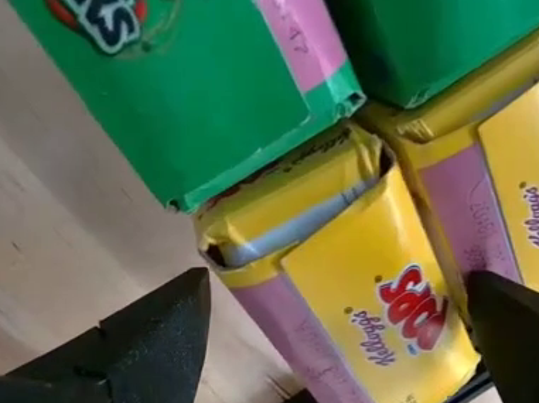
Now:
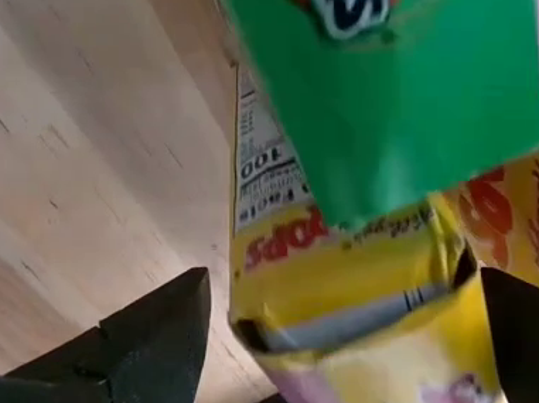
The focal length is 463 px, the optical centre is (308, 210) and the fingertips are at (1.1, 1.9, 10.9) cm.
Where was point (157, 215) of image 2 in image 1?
[118, 252]
